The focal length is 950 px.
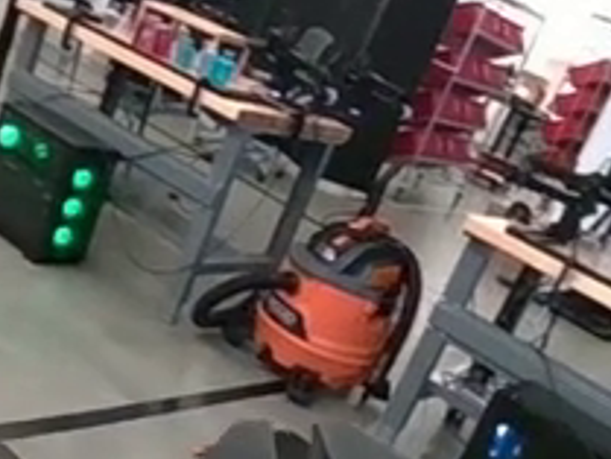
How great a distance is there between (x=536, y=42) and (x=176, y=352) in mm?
3183

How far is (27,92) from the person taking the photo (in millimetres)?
3655

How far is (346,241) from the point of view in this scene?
323.5 centimetres

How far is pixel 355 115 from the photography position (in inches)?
145.72

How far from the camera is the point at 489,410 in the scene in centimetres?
268.0

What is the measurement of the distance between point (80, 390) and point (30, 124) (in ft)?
4.02

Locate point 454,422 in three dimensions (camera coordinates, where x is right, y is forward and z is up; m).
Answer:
(0.530, 3.464, -0.702)

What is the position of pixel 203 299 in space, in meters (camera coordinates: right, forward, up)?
(-0.375, 3.396, -0.255)

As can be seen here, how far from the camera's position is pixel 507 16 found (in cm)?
546.7

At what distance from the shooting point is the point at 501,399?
8.750 feet

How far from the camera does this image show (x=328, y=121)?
11.673ft

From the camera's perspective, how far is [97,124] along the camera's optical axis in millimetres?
3620

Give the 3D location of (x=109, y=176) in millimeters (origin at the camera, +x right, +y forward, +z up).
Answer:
(-737, 3509, 195)

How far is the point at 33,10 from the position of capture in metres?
3.55
